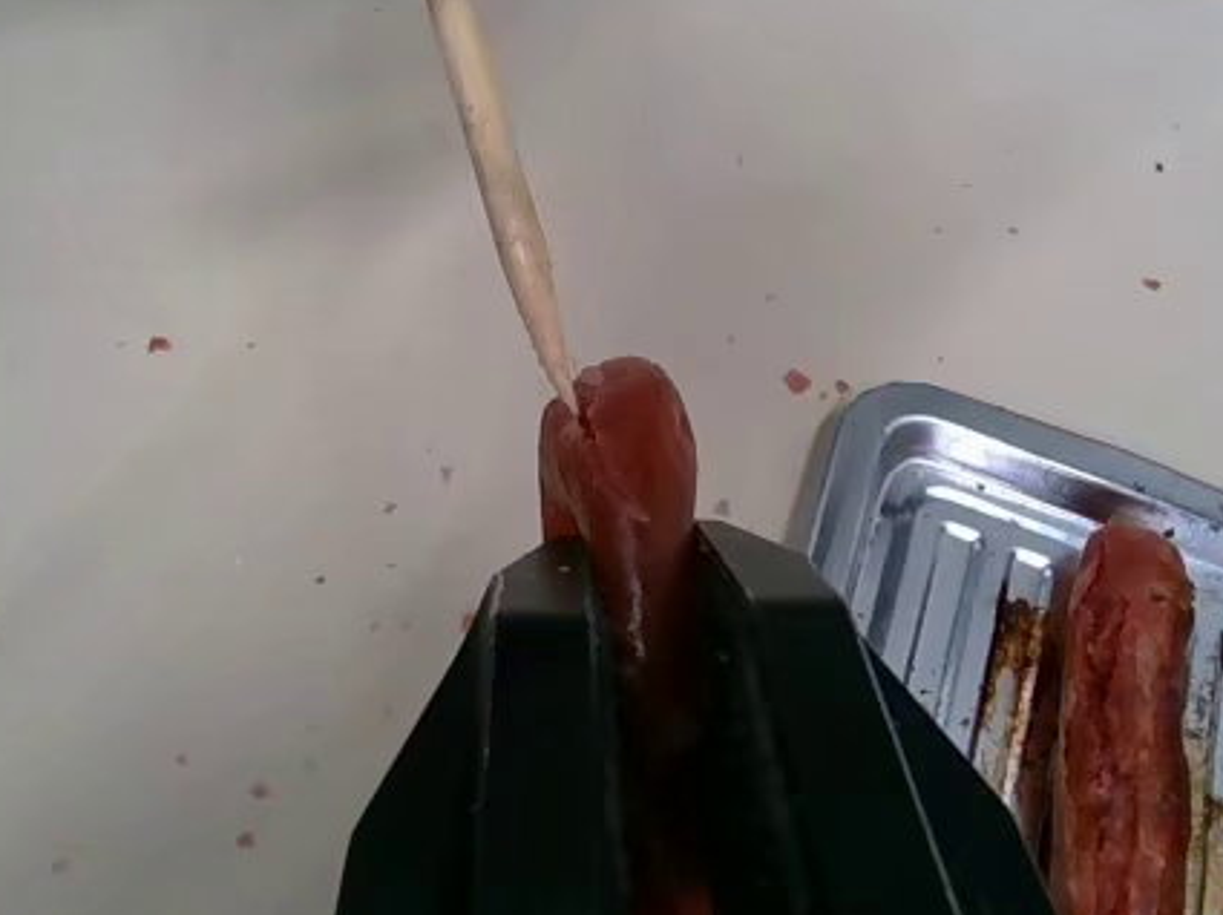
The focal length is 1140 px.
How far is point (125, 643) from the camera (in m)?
0.177
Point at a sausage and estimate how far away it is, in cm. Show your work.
Pixel: (1117, 781)
Opposite edges: (1055, 829), (1190, 834)
Size in the image = sqrt((1190 - 1055)^2 + (834 - 829)^2) = 135 px
Actual size ≈ 1.9 cm
Depth = focal length * actual size / size in the image = 1140 * 1.9 / 135 = 16.0 cm
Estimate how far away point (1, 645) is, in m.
0.175
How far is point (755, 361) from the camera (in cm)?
21.3
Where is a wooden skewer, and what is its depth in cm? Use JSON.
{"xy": [505, 191], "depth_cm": 12.1}
